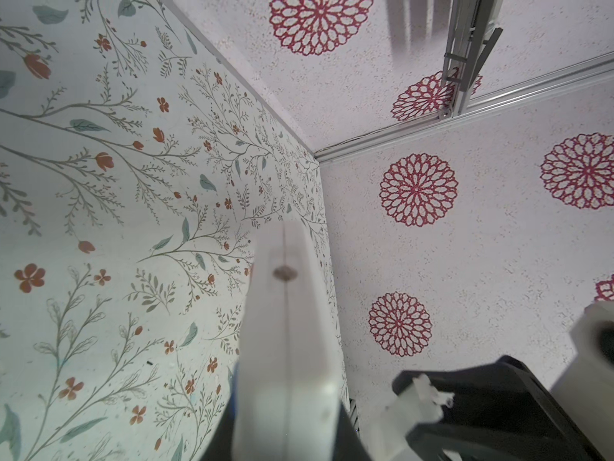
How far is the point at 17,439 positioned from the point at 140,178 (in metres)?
0.200

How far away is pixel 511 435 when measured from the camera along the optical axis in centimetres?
14.9

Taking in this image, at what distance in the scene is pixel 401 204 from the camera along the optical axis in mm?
821

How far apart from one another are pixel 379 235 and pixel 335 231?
0.468ft

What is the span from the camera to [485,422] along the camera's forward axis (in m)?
0.189

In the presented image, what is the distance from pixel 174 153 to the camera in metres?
0.295

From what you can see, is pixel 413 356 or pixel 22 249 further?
pixel 413 356

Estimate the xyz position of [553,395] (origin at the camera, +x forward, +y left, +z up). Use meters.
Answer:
(0.188, -0.164, -0.103)

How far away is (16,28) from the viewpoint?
172mm

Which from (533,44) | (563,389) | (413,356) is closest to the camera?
(563,389)

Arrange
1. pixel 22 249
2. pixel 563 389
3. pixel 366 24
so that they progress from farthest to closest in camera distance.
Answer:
pixel 366 24, pixel 563 389, pixel 22 249

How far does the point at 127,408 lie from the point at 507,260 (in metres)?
0.837

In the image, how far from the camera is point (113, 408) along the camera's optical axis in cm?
19.7

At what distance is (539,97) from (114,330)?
991 millimetres

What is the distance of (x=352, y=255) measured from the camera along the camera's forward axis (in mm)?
861

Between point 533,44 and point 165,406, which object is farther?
point 533,44

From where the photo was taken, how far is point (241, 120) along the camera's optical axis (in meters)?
0.450

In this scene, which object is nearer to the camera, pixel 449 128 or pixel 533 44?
pixel 533 44

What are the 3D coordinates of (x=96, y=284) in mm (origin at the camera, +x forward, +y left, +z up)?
(198, 173, -41)

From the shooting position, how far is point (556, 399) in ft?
0.608

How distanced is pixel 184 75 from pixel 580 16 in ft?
2.387

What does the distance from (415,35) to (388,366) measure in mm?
778

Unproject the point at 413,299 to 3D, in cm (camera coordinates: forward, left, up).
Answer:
(78.4, -30.6, -18.7)
